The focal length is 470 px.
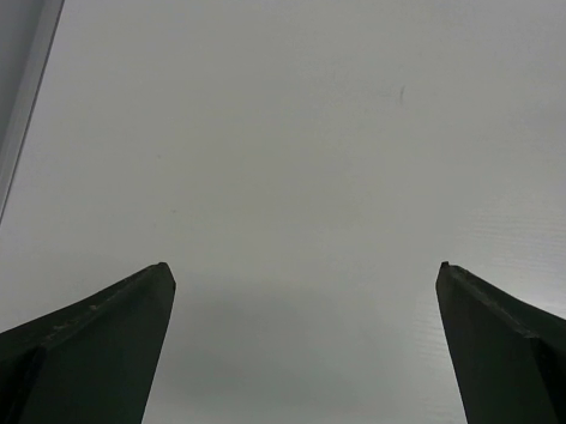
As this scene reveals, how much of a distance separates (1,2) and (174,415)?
44.9cm

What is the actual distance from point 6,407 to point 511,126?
1.227 ft

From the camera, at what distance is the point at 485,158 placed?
1.171ft

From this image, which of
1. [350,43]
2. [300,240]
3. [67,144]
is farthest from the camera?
[67,144]

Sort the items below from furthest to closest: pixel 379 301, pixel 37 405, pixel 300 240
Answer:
pixel 300 240
pixel 379 301
pixel 37 405

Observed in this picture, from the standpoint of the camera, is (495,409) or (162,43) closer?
(495,409)

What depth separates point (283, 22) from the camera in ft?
1.398

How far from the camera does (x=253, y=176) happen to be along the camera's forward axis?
1.298ft

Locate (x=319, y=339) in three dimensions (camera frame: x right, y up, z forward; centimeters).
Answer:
(2.8, -9.6, 35.2)

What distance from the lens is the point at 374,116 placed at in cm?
38.5

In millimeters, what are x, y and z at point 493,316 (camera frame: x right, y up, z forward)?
(44, -22, 95)

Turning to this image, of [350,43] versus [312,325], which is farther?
[350,43]

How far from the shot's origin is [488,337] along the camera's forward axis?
3.87 inches

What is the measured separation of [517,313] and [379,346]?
0.855 feet

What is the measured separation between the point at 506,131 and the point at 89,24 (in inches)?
15.80

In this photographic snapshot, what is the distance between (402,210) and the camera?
1.187 feet

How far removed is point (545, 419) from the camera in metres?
0.073

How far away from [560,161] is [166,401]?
0.356m

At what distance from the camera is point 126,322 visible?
118 millimetres

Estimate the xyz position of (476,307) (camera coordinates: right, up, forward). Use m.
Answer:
(0.045, -0.022, 0.106)

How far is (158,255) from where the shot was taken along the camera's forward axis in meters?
0.397

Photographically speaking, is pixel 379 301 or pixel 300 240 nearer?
pixel 379 301

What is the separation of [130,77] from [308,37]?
17.0 cm
